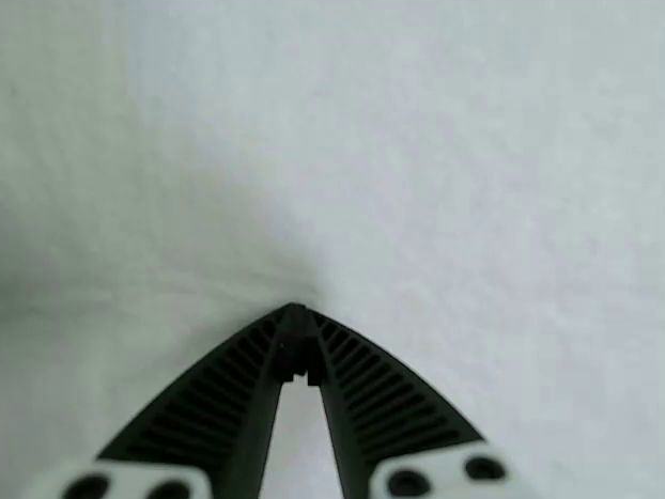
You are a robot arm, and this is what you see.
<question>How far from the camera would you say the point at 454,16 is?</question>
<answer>About 106 millimeters.</answer>
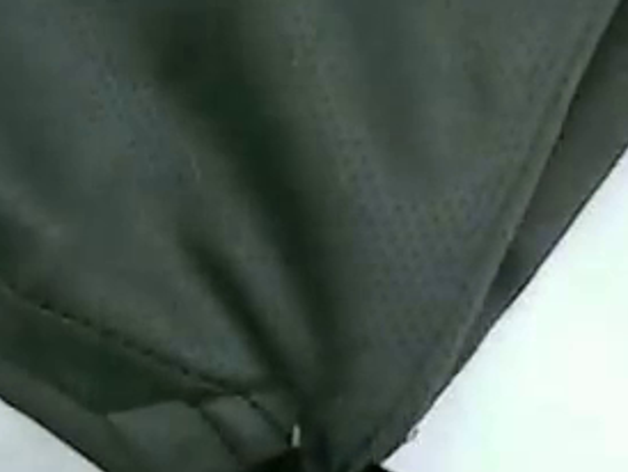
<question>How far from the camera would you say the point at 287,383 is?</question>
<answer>About 143 millimeters.</answer>
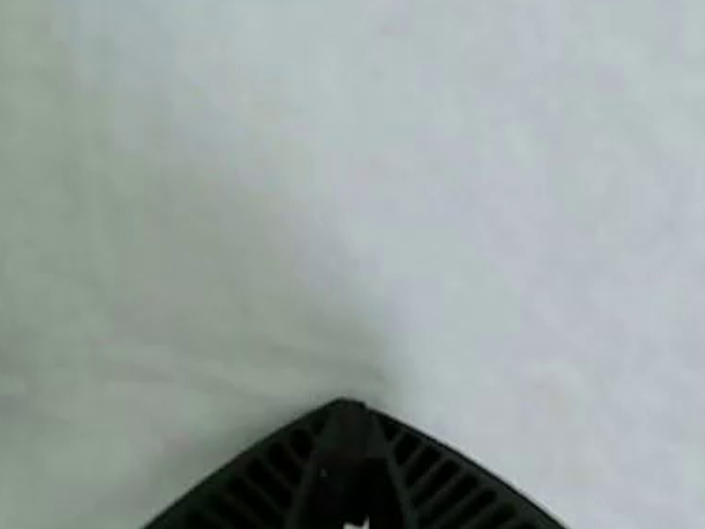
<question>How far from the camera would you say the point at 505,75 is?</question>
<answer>About 112 millimeters.</answer>
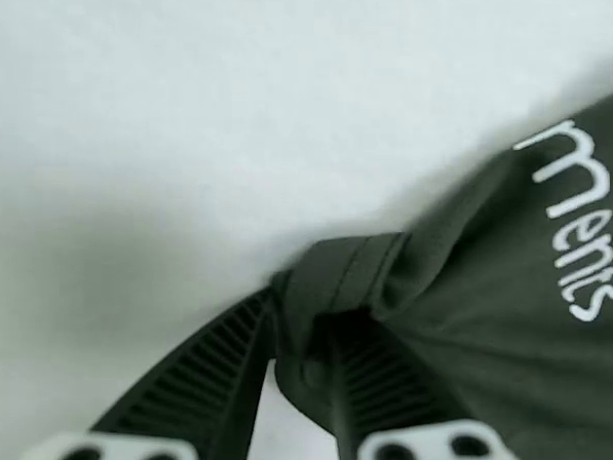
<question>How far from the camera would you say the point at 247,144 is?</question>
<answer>About 106 millimeters.</answer>
